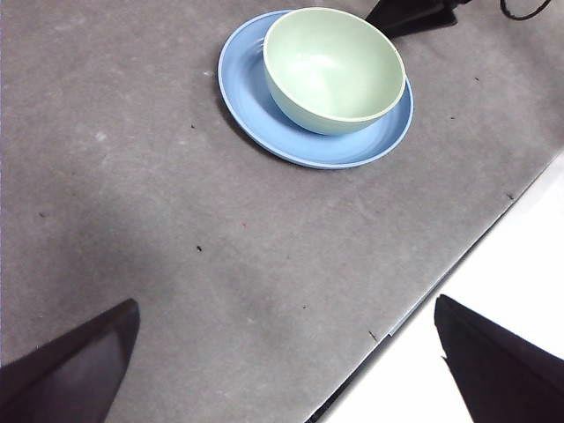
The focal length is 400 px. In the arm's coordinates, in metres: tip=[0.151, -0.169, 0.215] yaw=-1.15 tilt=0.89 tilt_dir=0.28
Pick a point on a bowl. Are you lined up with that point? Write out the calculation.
Bowl: pixel (332, 69)
Where the gripper would land if it went straight down: (246, 384)
Offset right in the image ≈ 0.073 m
Offset up in the image ≈ 0.308 m
Image right, in the arm's axes = (cos(yaw), sin(yaw)) = (cos(-1.15), sin(-1.15)) = (0.408, -0.913)
Image up, in the arm's axes = (-sin(yaw), cos(yaw)) = (0.913, 0.408)
Move = offset right · image right + offset up · image up = 0.073 · (0.408, -0.913) + 0.308 · (0.913, 0.408) = (0.311, 0.059) m
Goal = tip + move = (0.151, -0.169) + (0.311, 0.059) = (0.462, -0.110) m
Distance to move = √(0.311² + 0.059²) = 0.317 m
Lined up (within 0.02 m)? 0.317 ≥ 0.02, so no
